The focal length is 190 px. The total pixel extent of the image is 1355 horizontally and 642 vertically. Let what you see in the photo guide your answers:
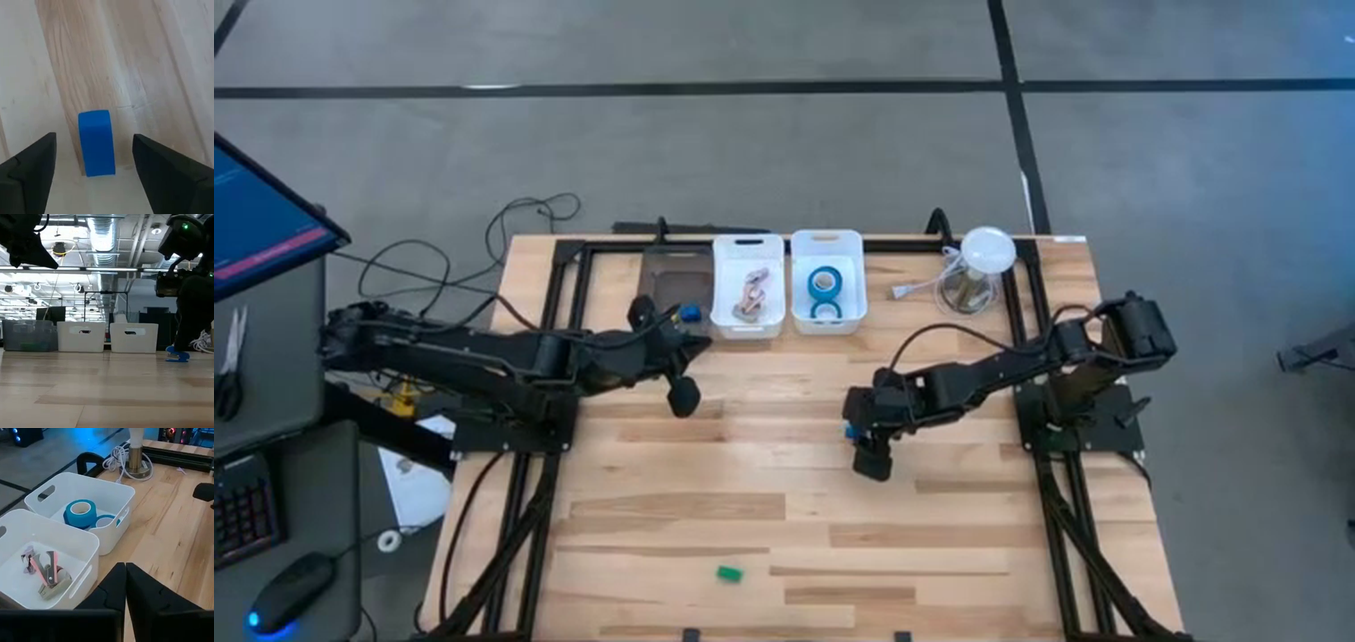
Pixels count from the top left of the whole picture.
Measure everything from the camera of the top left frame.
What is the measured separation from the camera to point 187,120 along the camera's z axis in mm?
129

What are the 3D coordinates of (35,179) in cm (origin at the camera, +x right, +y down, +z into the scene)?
(-2.6, 2.6, 6.7)

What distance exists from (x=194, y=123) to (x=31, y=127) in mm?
104

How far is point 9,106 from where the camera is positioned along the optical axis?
124 millimetres

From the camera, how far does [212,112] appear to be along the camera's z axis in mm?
130

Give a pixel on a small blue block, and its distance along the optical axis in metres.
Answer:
[96,142], 0.105 metres

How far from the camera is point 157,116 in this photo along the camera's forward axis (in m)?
0.128

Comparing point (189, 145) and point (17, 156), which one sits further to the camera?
point (189, 145)

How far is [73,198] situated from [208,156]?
0.088 meters

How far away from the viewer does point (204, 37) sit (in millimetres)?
134

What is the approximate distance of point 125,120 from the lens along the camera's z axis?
0.127 meters

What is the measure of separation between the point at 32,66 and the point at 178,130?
103mm

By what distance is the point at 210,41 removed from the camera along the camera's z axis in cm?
13.4

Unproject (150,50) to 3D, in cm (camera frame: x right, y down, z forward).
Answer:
(2.8, -3.7, 13.2)

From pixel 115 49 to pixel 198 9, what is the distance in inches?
2.33

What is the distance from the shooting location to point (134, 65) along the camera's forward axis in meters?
0.130

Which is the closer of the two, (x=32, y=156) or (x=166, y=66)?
(x=32, y=156)

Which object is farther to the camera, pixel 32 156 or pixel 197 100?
pixel 197 100
